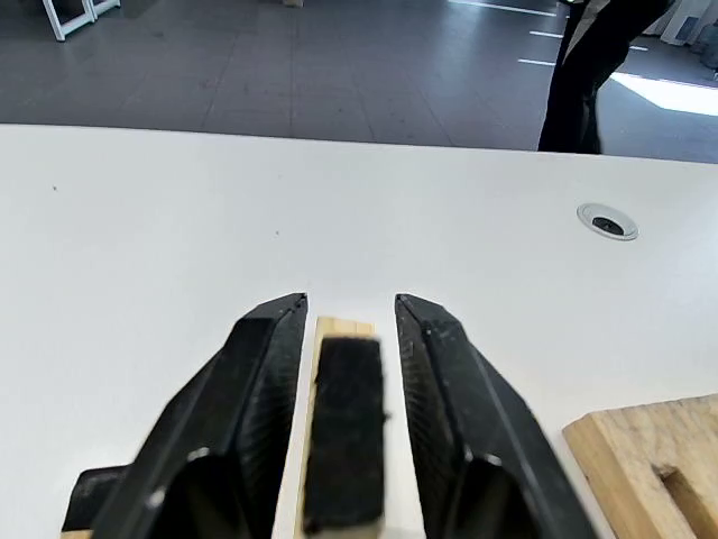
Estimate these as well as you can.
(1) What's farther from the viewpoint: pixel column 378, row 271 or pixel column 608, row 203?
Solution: pixel column 608, row 203
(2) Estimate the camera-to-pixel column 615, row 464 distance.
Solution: around 162 millimetres
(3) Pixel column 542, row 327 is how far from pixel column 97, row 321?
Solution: around 296 millimetres
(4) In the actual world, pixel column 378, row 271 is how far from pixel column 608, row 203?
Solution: around 287 millimetres
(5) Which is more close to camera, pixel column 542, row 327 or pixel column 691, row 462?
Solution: pixel column 691, row 462
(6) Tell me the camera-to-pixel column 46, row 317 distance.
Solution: around 209 millimetres
